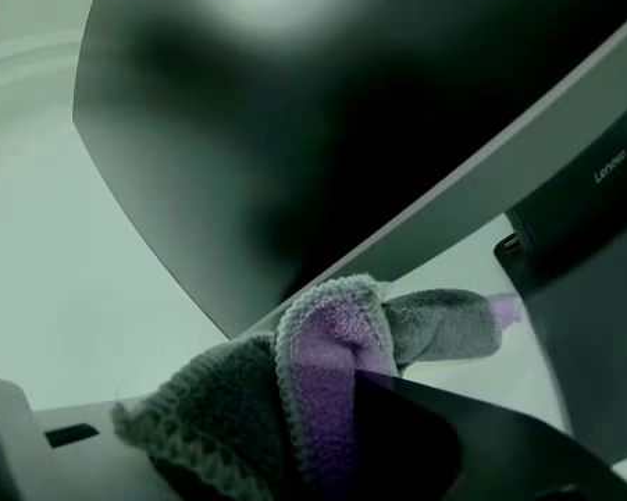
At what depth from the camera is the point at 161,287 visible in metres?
0.711

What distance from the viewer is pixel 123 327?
0.552 m

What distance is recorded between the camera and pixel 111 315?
53.7 cm

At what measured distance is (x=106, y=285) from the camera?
567 mm

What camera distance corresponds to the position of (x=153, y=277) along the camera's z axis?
27.80 inches

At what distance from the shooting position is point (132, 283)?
640 mm
